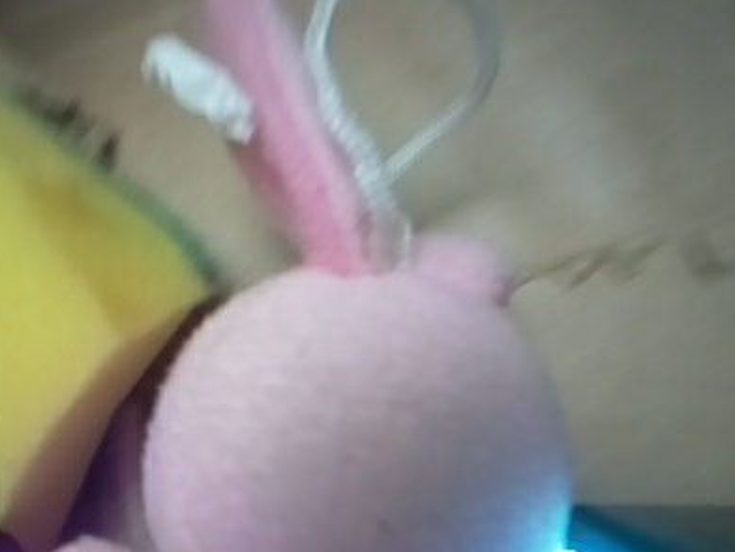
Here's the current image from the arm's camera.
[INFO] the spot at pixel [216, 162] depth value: 9.0 cm
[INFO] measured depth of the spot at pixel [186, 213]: 8.8 cm
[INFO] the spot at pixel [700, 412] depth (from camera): 8.1 cm
